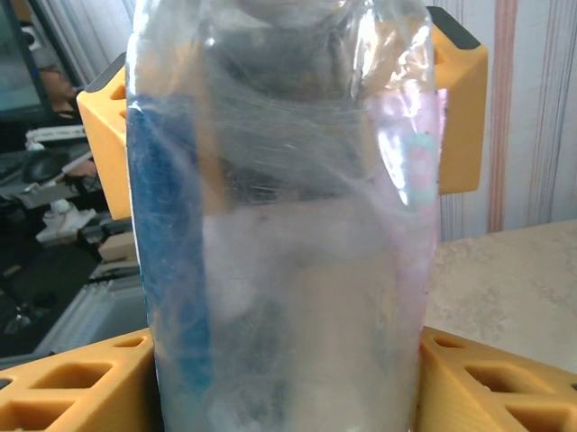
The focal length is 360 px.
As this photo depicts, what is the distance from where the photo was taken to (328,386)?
6.9cm

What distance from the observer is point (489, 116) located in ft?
2.295

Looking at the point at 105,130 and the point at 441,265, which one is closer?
the point at 105,130

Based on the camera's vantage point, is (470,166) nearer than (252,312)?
No

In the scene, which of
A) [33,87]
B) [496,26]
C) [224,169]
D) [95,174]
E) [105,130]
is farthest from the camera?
[95,174]

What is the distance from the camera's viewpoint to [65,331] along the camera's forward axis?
82.4 centimetres

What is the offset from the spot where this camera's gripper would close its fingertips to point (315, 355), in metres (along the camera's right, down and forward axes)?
(0.005, -0.009, -0.031)

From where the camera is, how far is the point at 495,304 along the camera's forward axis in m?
0.600

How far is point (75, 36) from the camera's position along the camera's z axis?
0.643 m

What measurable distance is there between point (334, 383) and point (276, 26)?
68 mm

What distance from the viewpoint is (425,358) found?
77 mm

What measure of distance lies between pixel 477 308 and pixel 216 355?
2.137 feet

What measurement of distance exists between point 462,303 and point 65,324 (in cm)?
87.9

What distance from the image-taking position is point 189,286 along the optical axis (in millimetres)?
61

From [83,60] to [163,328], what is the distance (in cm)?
76.6

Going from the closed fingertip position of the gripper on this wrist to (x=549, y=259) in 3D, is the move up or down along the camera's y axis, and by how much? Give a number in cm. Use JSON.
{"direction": "down", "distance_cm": 5.2}

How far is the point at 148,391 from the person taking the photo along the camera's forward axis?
0.246ft

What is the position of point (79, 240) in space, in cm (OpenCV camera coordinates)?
(-73.1, 9.6, 124.8)

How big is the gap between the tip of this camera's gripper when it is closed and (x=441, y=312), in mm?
601

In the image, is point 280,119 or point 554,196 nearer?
point 280,119

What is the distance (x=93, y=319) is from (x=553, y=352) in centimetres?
90.7

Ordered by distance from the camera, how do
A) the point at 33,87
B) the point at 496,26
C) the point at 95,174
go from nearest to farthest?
1. the point at 33,87
2. the point at 496,26
3. the point at 95,174

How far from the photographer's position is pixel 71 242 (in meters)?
1.244

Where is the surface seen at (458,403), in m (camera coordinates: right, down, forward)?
(0.031, 0.034, 0.063)

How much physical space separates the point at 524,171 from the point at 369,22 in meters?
0.851

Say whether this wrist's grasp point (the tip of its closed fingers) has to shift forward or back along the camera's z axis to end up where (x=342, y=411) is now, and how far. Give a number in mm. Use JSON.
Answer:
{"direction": "back", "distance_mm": 24}

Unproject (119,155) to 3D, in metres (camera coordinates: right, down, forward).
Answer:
(-0.038, -0.013, 0.080)
